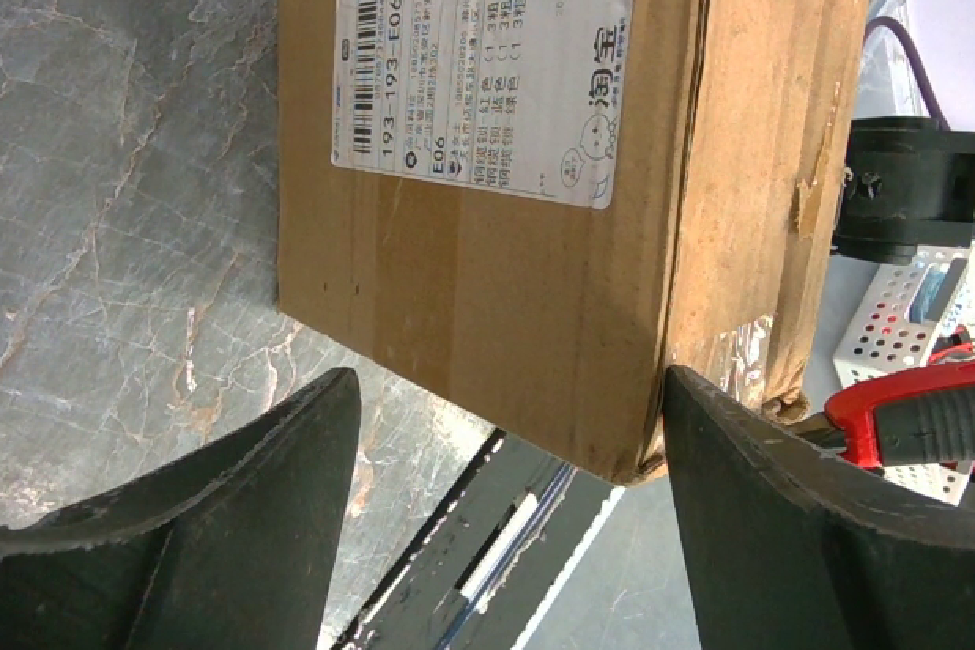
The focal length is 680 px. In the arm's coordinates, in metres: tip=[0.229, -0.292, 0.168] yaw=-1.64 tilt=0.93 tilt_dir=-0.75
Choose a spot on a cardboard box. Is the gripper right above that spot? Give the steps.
Cardboard box: at (525, 280)
Going straight down, the gripper lands at: (244, 276)
Error right in the picture ≈ 0.012 m
Error up in the picture ≈ 0.019 m
Picture right, in the arm's axes = (cos(yaw), sin(yaw)) = (cos(-1.64), sin(-1.64)) = (-0.069, -0.998)
Picture up, in the arm's axes = (-sin(yaw), cos(yaw)) = (0.998, -0.069)
Move = error right * picture right + error up * picture up = 0.012 * (-0.069, -0.998) + 0.019 * (0.998, -0.069) = (0.018, -0.013) m
Goal = tip + move = (0.229, -0.292) + (0.018, -0.013) = (0.247, -0.305) m
Length of the move = sqrt(0.018^2 + (-0.013)^2) = 0.022 m
Lined up (within 0.02 m)? 0.022 >= 0.02, so no
